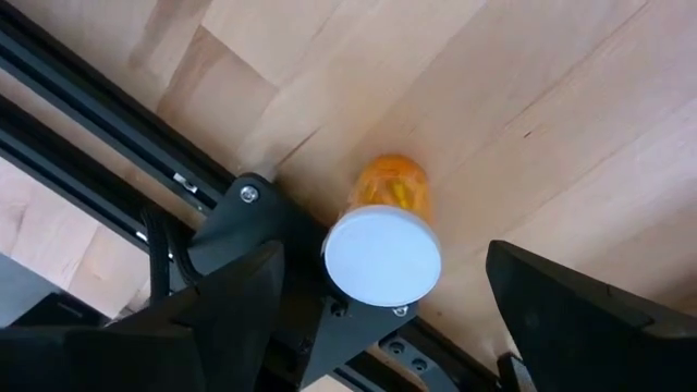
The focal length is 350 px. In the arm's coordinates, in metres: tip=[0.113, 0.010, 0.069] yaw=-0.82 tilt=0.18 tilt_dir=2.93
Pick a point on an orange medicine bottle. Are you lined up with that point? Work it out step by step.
Orange medicine bottle: pixel (384, 234)
Spot straight below the gripper: (388, 224)
Error right in the picture ≈ -0.001 m
Error up in the picture ≈ -0.004 m
Picture right, in the arm's axes = (cos(yaw), sin(yaw)) = (cos(-0.82), sin(-0.82)) = (0.682, -0.731)
Picture up, in the arm's axes = (-sin(yaw), cos(yaw)) = (0.731, 0.682)
Move = error right × picture right + error up × picture up = -0.001 × (0.682, -0.731) + (-0.004) × (0.731, 0.682) = (-0.004, -0.002) m
Target = tip + move = (0.113, 0.010) + (-0.004, -0.002) = (0.109, 0.008) m
Distance to move = √((-0.004)² + (-0.002)²) = 0.004 m
Lined up (within 0.02 m)? 0.004 < 0.02, so yes
